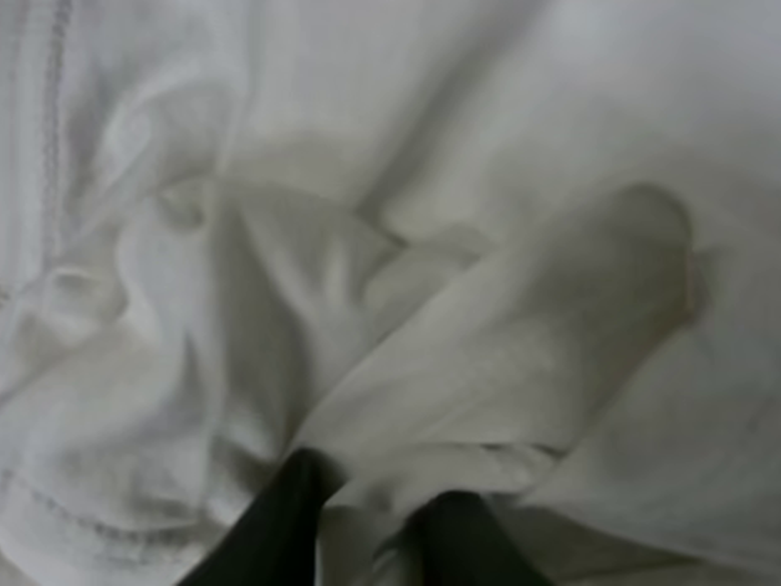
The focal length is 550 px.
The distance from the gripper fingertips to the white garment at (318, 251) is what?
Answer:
4.1 cm.
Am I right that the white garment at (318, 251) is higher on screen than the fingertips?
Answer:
Yes.
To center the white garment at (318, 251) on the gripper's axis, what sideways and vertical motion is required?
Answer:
0.8 cm left, 4.0 cm up.
